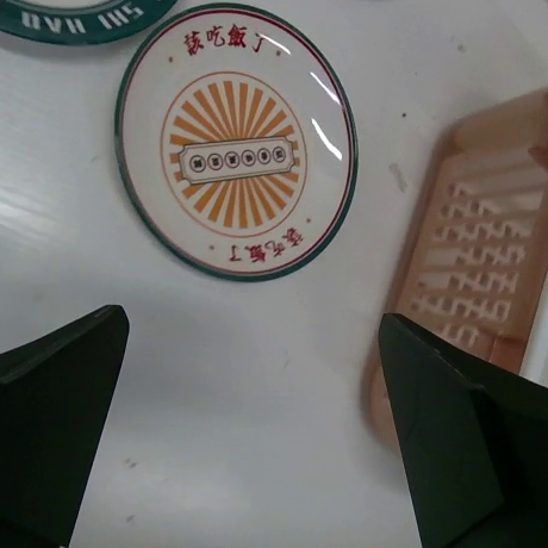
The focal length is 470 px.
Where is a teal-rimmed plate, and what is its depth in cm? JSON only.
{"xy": [76, 11], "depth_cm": 28.6}
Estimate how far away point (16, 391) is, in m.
0.088
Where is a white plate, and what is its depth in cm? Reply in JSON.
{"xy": [236, 137], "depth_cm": 35.6}
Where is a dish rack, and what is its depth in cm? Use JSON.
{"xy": [524, 268], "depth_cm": 31.9}
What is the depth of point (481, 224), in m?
0.378
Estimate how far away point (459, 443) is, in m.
0.087
